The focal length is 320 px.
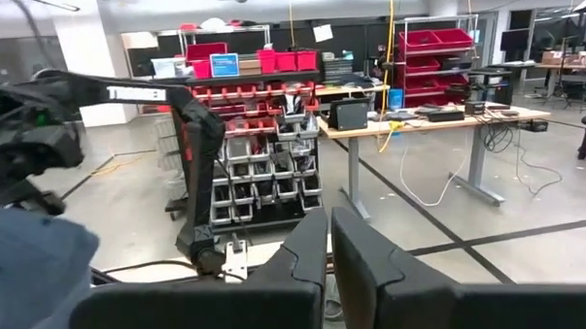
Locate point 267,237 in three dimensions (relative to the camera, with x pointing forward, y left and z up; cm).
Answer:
(241.4, 19.4, -56.2)

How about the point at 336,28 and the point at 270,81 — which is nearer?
the point at 270,81

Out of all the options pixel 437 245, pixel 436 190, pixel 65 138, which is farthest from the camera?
pixel 436 190

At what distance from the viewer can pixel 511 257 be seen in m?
2.04

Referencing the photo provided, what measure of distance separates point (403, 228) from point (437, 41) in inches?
155.91

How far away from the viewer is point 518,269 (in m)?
1.93

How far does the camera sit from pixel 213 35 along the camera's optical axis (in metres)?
4.47

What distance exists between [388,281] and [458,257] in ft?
7.84

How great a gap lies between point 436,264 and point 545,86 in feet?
18.87

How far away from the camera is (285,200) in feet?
8.41

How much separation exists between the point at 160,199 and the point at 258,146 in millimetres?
1430

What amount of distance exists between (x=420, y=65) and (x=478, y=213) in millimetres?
3337

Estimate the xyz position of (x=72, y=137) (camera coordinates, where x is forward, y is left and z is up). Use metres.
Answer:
(0.410, 0.291, 0.036)

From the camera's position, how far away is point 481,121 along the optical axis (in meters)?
2.40

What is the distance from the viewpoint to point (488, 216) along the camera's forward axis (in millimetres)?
2532

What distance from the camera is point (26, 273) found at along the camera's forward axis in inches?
13.38

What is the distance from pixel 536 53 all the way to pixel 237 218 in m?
6.35

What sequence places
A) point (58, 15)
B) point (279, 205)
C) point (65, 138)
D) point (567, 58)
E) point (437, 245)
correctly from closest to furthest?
1. point (65, 138)
2. point (437, 245)
3. point (279, 205)
4. point (58, 15)
5. point (567, 58)

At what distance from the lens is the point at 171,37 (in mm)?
4525

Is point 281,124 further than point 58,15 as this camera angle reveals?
No

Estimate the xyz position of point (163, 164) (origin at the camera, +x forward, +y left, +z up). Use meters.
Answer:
(2.921, 1.207, 0.000)

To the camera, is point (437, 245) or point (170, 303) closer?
point (170, 303)

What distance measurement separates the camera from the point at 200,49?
3.59m
